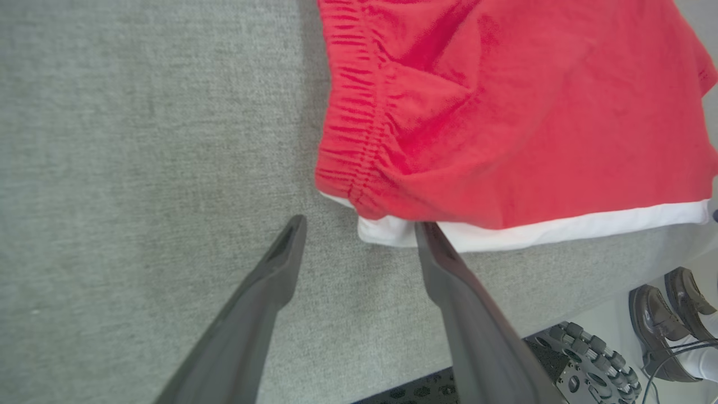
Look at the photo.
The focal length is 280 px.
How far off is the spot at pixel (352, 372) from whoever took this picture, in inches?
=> About 4.4in.
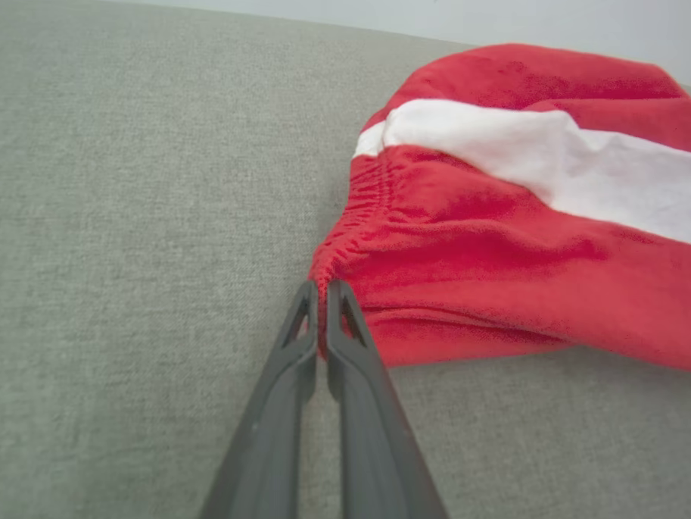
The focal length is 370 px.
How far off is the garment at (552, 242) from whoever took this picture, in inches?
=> About 5.6in.
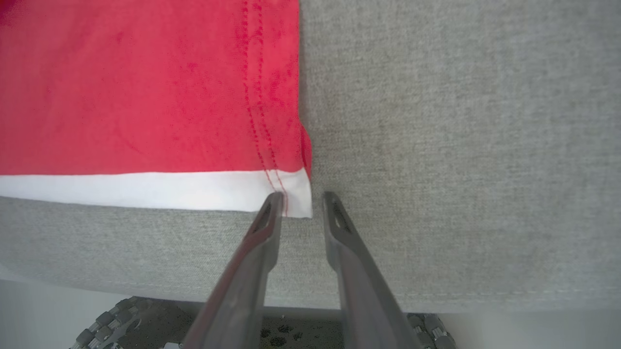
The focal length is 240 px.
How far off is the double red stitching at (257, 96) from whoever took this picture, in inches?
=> About 3.5in.
